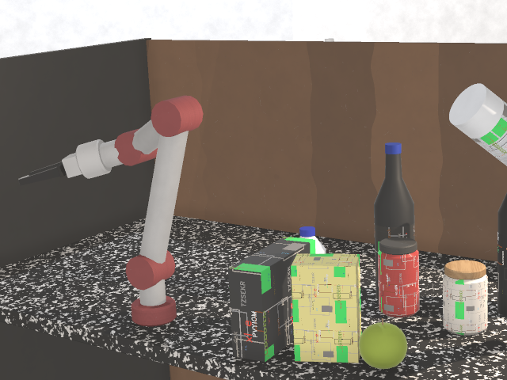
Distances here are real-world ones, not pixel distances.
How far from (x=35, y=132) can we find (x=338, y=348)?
1.008 meters

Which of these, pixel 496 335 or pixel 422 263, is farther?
pixel 422 263

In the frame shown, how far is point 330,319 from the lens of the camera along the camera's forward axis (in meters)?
1.652

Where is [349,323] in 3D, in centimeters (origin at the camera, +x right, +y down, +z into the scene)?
(15.6, 21.6, 164.8)

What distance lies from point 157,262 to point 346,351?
15.97 inches

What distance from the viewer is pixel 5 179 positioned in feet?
7.476

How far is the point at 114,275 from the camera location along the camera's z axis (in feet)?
7.180

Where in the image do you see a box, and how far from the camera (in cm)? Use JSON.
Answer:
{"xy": [326, 307], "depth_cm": 164.9}

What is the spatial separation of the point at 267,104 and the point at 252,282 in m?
0.841

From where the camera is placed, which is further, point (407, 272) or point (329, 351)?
point (407, 272)

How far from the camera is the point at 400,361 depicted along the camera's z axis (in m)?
1.617

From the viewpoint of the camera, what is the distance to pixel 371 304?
6.345 ft

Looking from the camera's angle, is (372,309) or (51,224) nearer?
(372,309)

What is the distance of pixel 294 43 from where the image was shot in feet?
7.683

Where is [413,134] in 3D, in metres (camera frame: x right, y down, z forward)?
(0.346, -0.121, 2.210)

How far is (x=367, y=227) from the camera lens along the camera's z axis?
91.70 inches

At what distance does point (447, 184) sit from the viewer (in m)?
2.186

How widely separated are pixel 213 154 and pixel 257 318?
0.939 m
